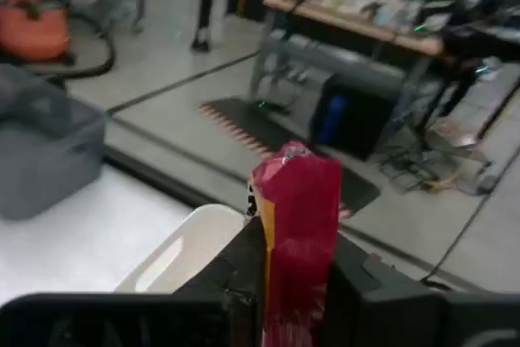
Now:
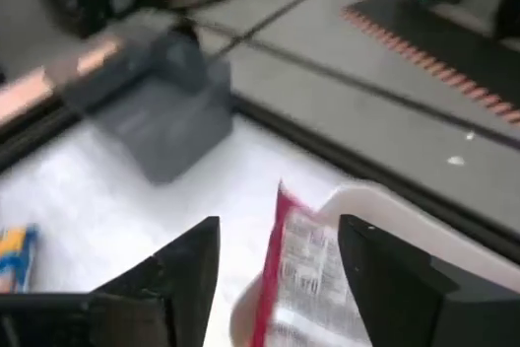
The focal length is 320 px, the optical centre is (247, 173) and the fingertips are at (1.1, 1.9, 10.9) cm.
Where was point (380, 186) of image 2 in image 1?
[229, 207]
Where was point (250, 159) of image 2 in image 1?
[116, 202]
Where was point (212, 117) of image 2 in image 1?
[81, 161]
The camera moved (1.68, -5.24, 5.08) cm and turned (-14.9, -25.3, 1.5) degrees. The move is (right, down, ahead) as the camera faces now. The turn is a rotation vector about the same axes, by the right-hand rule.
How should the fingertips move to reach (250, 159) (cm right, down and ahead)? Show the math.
In image 1: (116, 202)
Lens distortion: small
With the camera's turn undone = (116, 202) rotated by (14.9, 25.3, -1.5) degrees = (264, 119)
Disparity in y = 119 - 159 = -40 px
Pixels from centre = 119 - 173 = -54 px
Depth = (focal length × move down - pixels from centre × move ahead) / disparity = (320 × (-5.24) - (-54) × 5.08) / (-40) = (-1676.8 - (-274.32)) / (-40) = -1402.48 / (-40) = 35.1 cm
Right of the camera = (x - centre x) × depth / focal length = (250 - 247) × 35.1 / 320 = 0.3 cm
Down from the camera = (y - centre y) × depth / focal length = (159 - 173) × 35.1 / 320 = -1.5 cm
Offset = (right, down, depth) - fingertips = (0.3, -1.5, 35.1) - (1.1, 1.9, 10.9) = (-0.8, -3.4, 24.2) cm
Between the fingers? no
